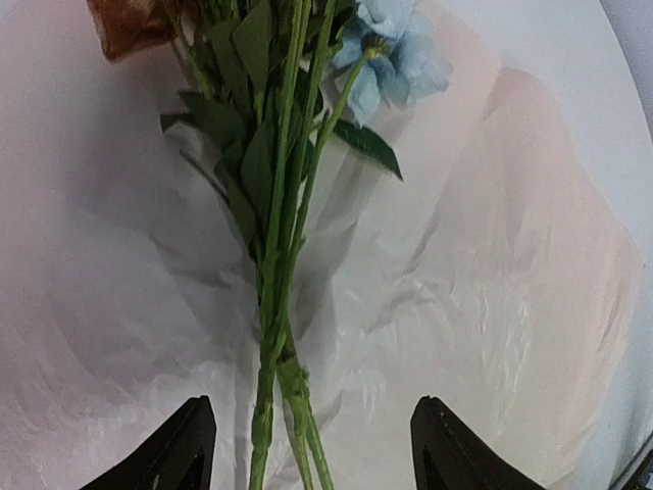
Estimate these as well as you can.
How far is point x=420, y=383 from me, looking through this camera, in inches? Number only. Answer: 6.6
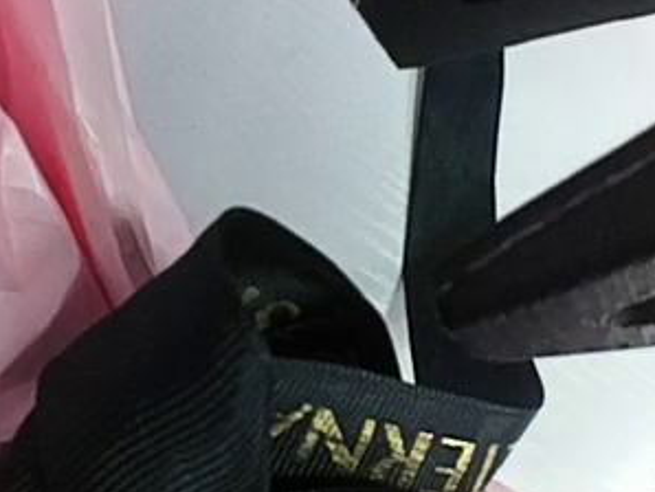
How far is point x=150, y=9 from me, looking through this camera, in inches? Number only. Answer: 6.3
